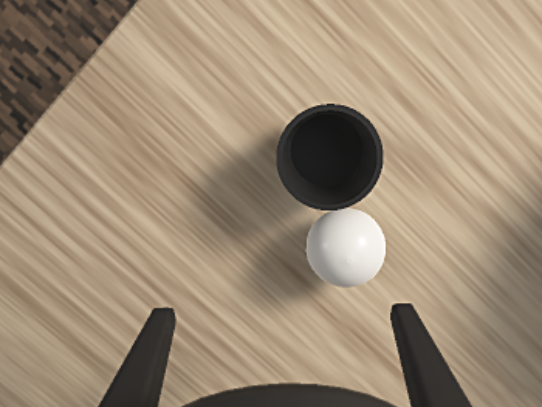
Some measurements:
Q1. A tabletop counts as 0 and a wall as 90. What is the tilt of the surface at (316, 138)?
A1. Approximately 0 degrees

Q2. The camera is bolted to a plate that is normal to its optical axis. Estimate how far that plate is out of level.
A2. Approximately 13 degrees

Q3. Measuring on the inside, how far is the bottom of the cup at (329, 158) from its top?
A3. Approximately 34 mm

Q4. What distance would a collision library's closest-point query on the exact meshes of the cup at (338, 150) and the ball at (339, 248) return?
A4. Approximately 6 mm

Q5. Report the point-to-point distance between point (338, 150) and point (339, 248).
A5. Approximately 53 mm

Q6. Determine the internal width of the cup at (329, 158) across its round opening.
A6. Approximately 42 mm

